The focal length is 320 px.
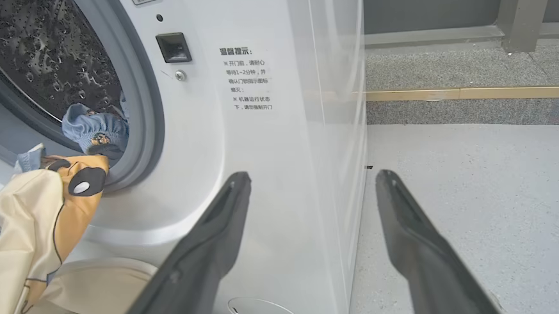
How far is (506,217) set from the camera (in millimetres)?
607

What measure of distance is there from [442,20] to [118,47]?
1086mm

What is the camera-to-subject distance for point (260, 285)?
0.402 meters

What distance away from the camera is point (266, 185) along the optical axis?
0.285 metres

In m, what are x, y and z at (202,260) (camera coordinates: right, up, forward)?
(-0.017, -0.024, 0.076)

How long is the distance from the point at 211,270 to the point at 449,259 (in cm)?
5.5

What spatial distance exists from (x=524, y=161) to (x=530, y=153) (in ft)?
0.118

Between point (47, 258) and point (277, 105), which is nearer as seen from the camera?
point (277, 105)

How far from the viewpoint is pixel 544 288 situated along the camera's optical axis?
0.487 meters

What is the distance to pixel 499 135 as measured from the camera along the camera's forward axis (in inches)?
31.31

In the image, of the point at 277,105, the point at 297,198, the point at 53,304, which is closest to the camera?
the point at 277,105

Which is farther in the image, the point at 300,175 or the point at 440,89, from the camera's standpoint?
the point at 440,89

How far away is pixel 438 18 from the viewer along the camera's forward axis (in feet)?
3.294

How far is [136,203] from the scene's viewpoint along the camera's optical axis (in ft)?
1.333

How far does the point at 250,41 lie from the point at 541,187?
2.482 ft

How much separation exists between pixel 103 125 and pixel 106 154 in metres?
0.037

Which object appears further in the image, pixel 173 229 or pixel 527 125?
pixel 527 125

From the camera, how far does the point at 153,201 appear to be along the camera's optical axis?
1.283 feet

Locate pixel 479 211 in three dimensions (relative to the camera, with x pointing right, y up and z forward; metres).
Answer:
(0.422, -0.118, 0.631)

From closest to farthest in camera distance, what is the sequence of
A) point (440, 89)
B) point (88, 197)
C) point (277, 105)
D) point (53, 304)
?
point (277, 105), point (88, 197), point (53, 304), point (440, 89)

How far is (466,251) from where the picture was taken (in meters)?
0.571

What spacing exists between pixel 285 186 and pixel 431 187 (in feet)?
1.821

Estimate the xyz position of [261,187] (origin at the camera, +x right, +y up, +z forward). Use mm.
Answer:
(-16, -27, 288)
